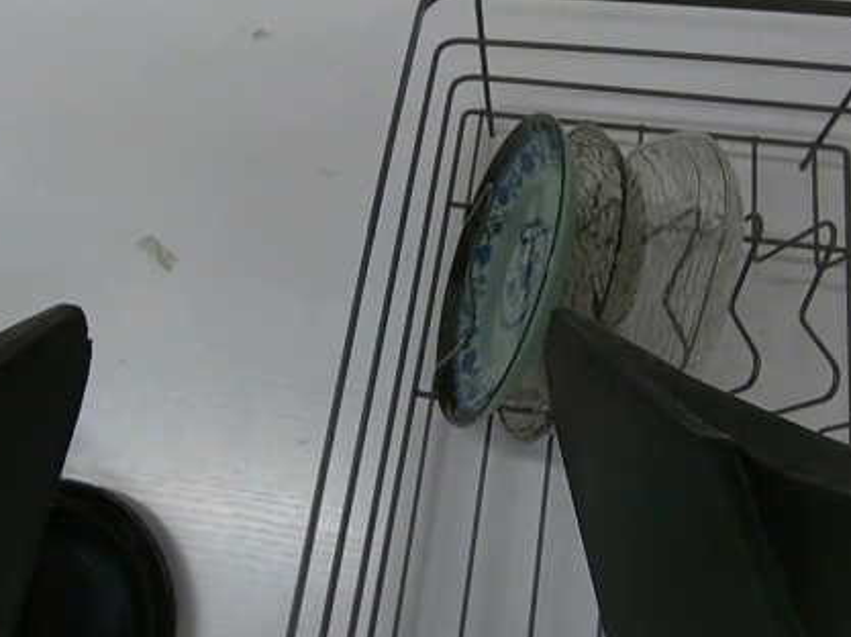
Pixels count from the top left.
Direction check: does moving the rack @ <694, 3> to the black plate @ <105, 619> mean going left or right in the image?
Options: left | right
left
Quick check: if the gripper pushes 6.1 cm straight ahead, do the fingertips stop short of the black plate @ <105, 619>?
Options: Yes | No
No
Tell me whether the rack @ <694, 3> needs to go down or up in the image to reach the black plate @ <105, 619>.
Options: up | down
down
